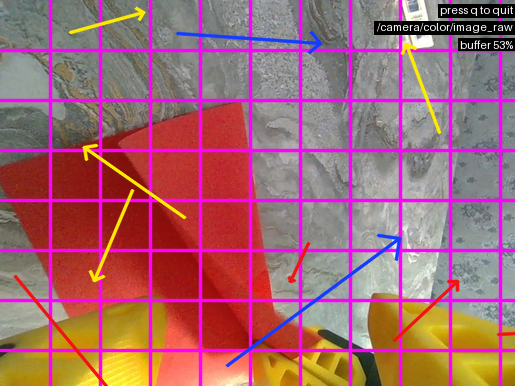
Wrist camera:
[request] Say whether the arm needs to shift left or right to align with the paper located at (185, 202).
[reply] Left
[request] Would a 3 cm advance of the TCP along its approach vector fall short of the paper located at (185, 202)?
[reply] Yes
